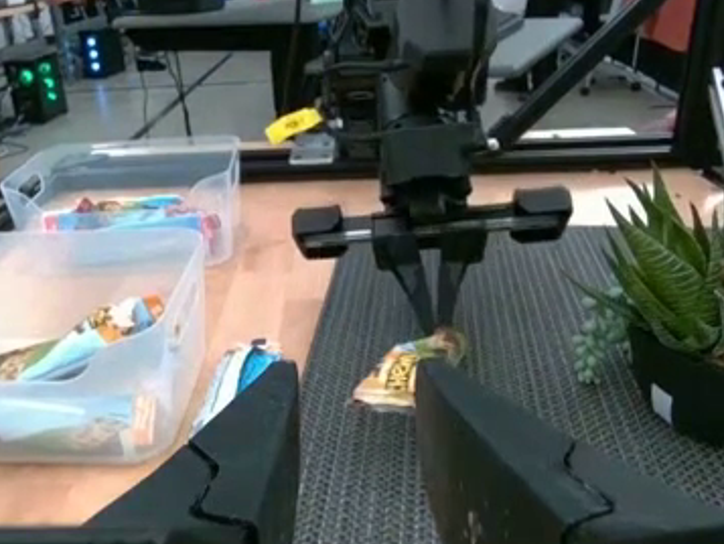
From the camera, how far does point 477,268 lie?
54.3 cm

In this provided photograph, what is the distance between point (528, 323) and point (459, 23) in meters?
0.205

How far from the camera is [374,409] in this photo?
1.227 ft

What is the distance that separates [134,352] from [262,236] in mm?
305

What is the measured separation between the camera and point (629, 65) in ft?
12.378

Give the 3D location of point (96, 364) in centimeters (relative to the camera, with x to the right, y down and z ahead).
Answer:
(-13.1, 4.5, 31.1)

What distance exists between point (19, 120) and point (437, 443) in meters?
4.869

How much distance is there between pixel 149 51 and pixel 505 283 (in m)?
0.999

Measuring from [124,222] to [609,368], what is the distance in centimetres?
40.0

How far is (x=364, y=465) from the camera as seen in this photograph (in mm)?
346

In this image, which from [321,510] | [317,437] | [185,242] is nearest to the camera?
[321,510]

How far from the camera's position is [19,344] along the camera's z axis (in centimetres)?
44.8

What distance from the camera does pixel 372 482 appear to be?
0.336 metres

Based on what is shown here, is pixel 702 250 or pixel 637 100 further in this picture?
pixel 637 100

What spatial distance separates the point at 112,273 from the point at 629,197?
50.0 centimetres

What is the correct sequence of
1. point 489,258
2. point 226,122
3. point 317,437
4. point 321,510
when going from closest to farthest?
point 321,510, point 317,437, point 489,258, point 226,122

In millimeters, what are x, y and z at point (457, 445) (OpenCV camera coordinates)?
(12, 22, 87)

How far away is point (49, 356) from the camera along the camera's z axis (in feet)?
1.246

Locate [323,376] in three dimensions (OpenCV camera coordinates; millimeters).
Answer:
(-25, 66, 416)

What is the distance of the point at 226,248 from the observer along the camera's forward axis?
57.5 cm

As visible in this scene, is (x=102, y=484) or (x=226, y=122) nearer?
(x=102, y=484)

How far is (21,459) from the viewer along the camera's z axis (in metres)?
0.339

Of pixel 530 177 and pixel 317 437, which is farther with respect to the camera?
pixel 530 177
